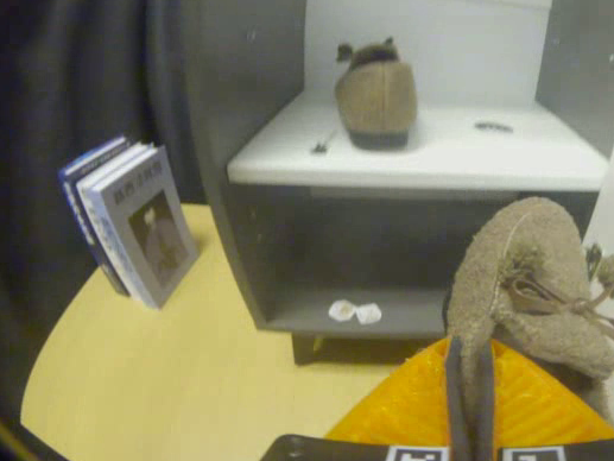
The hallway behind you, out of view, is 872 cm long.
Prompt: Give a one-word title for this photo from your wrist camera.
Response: Shoes

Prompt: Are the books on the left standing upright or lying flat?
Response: The books are standing upright.

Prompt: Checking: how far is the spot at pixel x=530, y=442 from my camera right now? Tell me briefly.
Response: 7.2 cm or so.

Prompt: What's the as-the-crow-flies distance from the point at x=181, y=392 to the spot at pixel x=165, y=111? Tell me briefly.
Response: About 68.3 cm.

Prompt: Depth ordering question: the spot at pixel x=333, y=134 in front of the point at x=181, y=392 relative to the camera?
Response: yes

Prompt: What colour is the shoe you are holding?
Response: The shoe is brown.

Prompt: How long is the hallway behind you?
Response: The hallway behind you is 872 cm long.

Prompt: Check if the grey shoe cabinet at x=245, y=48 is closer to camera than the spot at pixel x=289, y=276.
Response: yes

